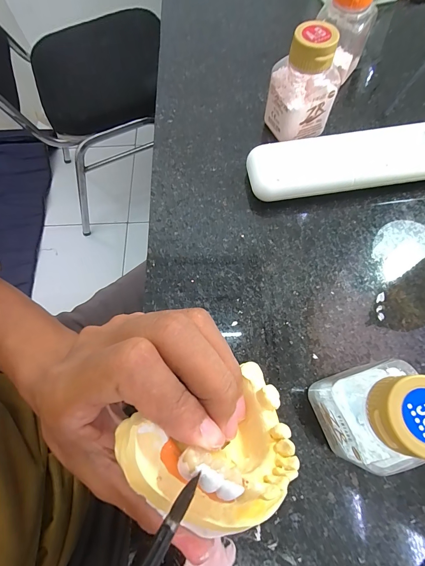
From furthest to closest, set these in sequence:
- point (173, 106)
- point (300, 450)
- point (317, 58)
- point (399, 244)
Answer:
point (173, 106), point (399, 244), point (317, 58), point (300, 450)

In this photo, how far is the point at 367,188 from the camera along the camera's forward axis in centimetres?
22.4

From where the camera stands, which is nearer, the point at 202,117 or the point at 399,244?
the point at 399,244

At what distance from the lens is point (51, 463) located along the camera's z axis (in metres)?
0.302

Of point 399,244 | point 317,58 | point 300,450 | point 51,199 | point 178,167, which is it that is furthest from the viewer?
point 51,199

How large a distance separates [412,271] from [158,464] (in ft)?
0.658

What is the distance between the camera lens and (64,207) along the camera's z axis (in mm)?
1414

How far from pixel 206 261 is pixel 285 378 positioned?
0.095 meters

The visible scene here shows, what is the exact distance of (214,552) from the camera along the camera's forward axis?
0.147 metres

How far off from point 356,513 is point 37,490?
277mm

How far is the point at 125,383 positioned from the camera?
0.307 feet

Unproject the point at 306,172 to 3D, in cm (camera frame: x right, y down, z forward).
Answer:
(6.8, -8.1, 21.1)

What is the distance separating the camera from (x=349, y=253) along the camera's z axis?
0.210 meters

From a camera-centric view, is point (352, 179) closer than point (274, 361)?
No

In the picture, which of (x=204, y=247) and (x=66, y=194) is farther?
(x=66, y=194)

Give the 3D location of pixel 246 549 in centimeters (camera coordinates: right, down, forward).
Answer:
(1.7, 13.7, 14.9)

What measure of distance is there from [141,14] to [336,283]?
1095 mm

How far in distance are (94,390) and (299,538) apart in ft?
0.449

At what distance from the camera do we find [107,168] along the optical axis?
125.1 centimetres

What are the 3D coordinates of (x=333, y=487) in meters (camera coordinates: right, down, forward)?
(0.066, 0.111, 0.158)

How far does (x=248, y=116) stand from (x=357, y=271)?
169 mm

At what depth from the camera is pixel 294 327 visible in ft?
0.625

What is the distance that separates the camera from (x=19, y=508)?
243 mm
